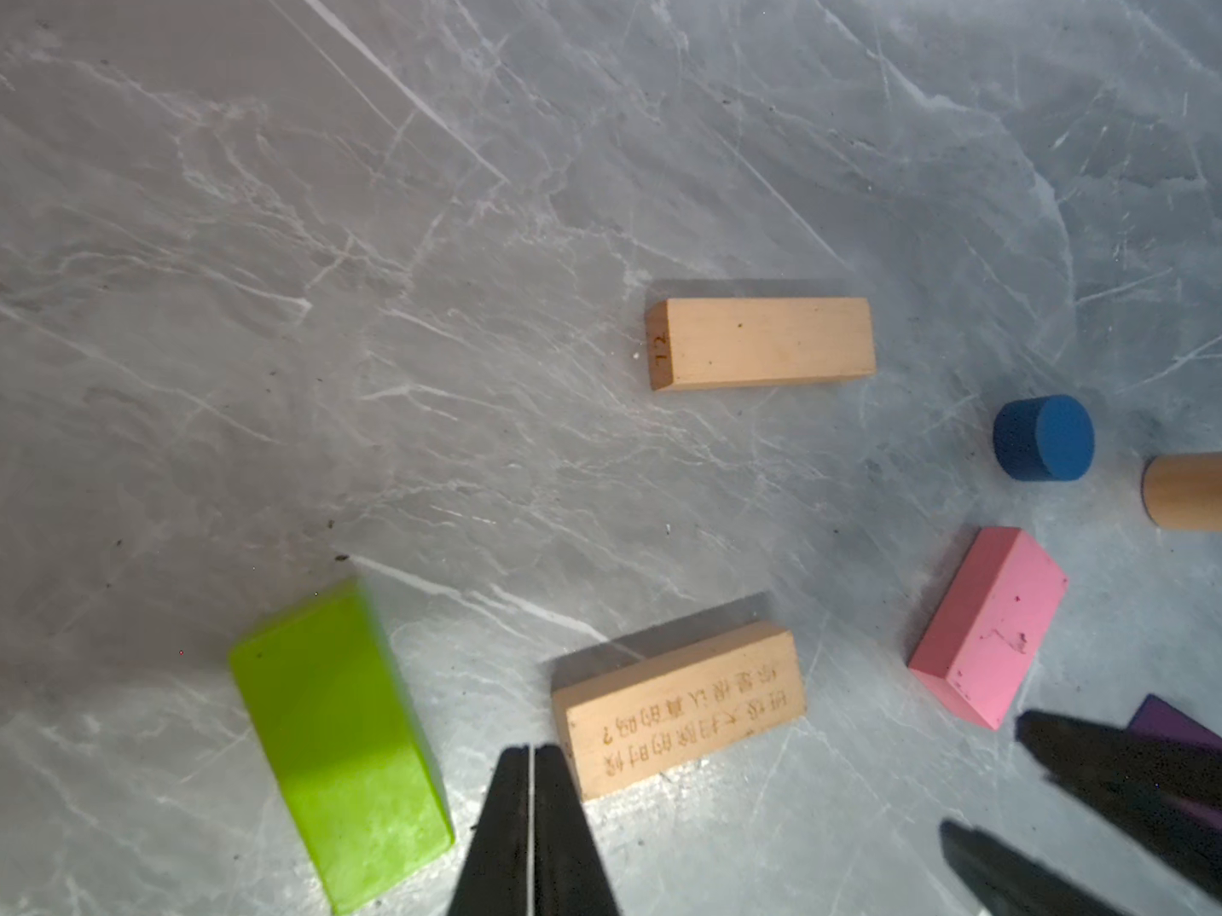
What would the lime-green bar located at (x=317, y=677) measure tip to tip? (in mm) Answer in JSON. -> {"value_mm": 62}
From the camera, how far is the lime-green bar located at (x=317, y=677)? (in mm) Answer in JSON. -> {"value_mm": 128}
